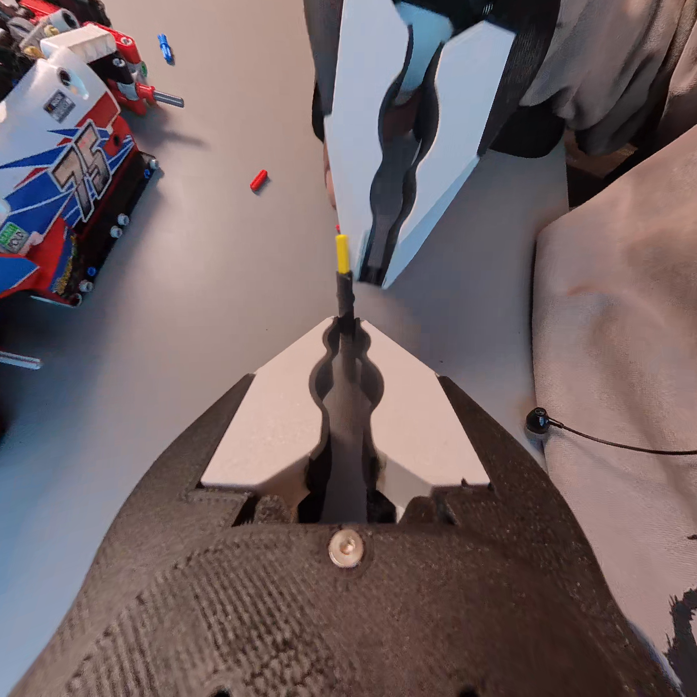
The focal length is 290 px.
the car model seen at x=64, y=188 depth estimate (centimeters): 12.5
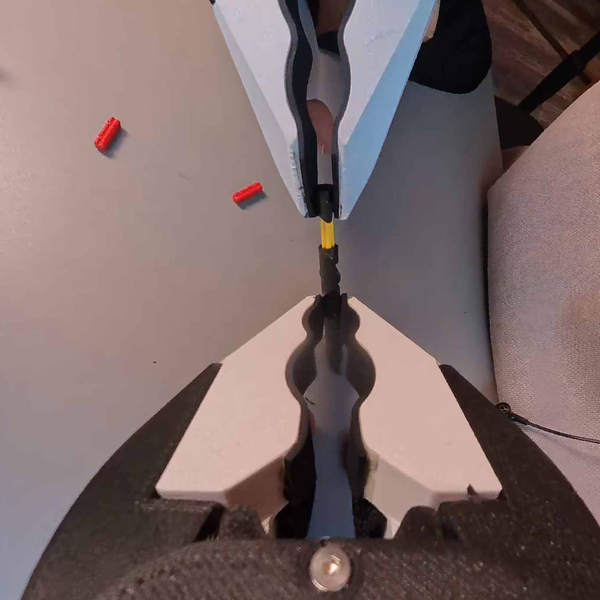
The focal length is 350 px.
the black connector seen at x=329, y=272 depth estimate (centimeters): 13.6
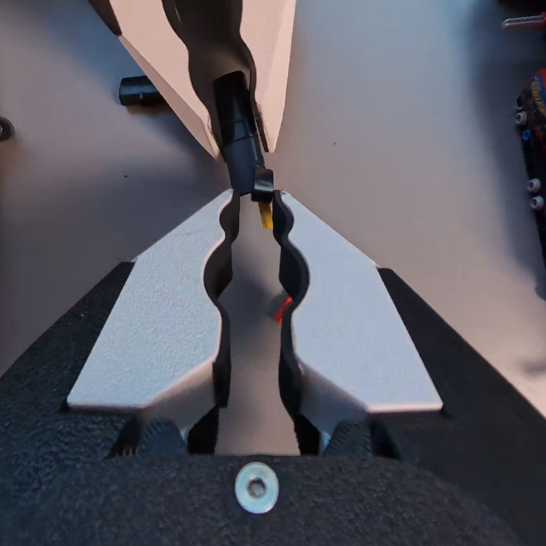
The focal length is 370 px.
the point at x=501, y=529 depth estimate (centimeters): 5.1
